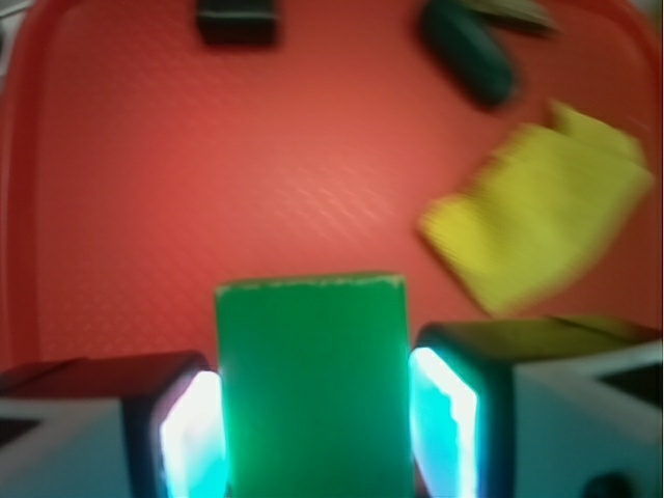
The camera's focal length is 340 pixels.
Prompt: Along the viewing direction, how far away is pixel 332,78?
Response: ~6.8 inches

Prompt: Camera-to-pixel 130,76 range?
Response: ~6.8 inches

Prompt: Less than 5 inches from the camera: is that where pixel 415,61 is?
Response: no

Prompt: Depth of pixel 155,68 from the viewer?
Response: ~6.8 inches

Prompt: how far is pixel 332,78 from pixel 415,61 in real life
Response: ~1.8 inches

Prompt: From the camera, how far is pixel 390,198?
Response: ~6.8 inches

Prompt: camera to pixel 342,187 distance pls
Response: ~6.8 inches

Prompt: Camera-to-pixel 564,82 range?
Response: ~6.9 inches

